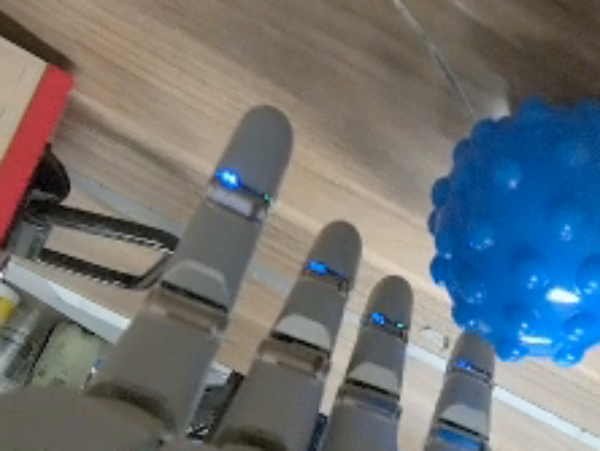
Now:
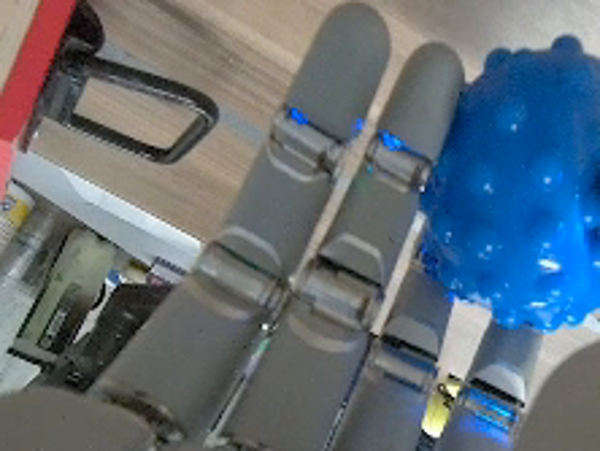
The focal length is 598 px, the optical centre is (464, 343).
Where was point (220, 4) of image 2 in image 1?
[188, 147]
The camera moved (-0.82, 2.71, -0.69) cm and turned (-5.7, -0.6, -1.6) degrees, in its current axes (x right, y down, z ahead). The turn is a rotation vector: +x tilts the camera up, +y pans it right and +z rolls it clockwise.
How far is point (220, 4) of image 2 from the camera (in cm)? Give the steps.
In image 1: (188, 147)
Lens distortion: small, but non-square pixels can throw off triangulation
Depth ≈ 25.0 cm
